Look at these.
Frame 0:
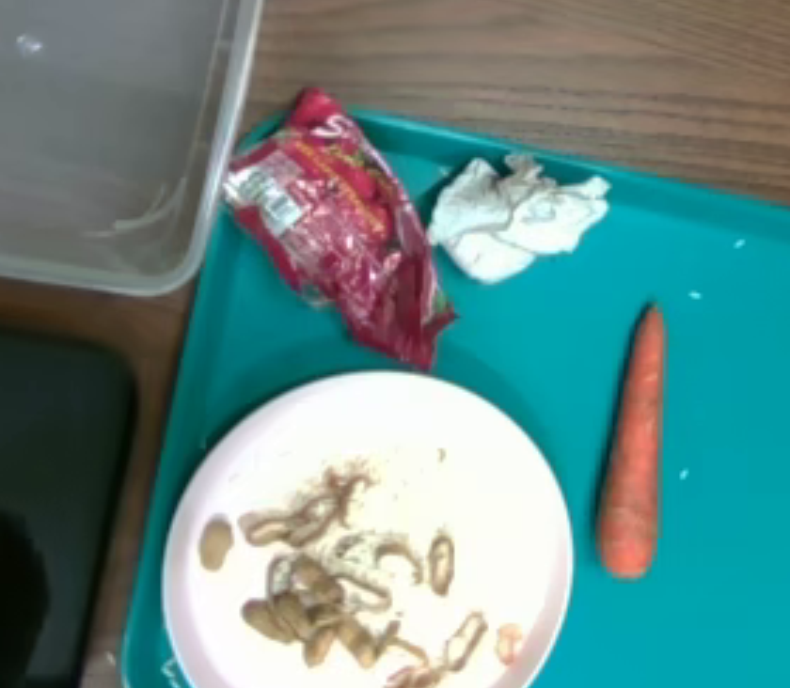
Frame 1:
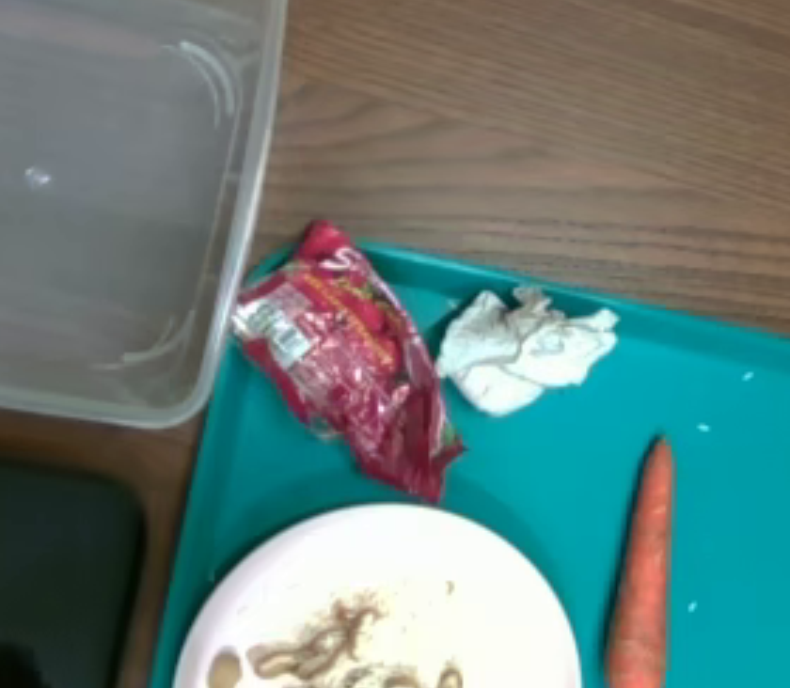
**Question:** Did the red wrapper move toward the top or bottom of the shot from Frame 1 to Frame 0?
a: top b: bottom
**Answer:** a: top

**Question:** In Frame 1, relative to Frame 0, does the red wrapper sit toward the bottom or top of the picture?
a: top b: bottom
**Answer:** b: bottom

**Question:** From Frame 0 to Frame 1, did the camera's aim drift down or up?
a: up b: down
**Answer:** a: up

